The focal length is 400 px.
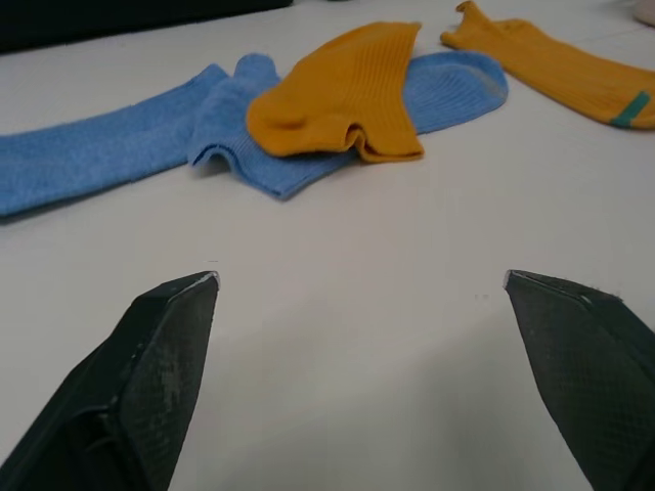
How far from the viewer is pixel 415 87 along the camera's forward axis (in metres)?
0.271

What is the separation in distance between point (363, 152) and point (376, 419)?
13.2cm

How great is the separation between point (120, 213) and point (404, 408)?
0.505 ft

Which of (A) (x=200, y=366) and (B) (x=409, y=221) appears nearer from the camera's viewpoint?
(A) (x=200, y=366)

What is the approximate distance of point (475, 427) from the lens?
11.5 centimetres

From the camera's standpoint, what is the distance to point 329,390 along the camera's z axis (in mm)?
127

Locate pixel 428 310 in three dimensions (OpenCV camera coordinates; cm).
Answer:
(3.7, 2.4, 14.9)

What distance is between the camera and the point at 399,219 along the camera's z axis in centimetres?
18.6

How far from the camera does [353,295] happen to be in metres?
0.154

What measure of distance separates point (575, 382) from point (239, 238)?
136 millimetres

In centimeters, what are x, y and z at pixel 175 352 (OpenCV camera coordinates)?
(-2.8, 2.0, 7.3)

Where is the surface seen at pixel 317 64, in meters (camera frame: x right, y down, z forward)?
(-0.007, -0.123, 0.277)

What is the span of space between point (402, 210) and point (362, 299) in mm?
57

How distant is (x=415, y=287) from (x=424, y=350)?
0.092ft

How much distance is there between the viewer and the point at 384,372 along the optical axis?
0.131 meters

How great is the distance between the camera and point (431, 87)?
0.268 meters

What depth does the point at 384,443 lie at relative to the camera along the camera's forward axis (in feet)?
0.378

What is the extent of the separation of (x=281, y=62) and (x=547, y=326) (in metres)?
0.296

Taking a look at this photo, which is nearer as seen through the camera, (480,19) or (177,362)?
(177,362)

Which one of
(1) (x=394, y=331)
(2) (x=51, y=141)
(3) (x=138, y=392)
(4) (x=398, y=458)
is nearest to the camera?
(3) (x=138, y=392)

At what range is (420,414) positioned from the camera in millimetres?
120

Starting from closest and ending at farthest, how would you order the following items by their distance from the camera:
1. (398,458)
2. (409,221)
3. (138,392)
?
(138,392)
(398,458)
(409,221)
